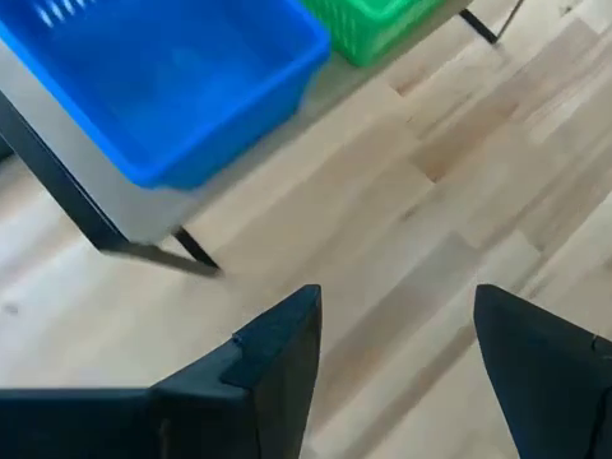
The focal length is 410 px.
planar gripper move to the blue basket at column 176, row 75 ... left: 12.3 cm and up: 6.0 cm
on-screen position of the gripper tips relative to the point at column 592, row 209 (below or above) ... below
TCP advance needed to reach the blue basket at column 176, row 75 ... 16.2 cm
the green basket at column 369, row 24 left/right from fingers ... left: 1.0 cm
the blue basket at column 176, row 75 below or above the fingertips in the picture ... above
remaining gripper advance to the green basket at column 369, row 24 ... 13.8 cm
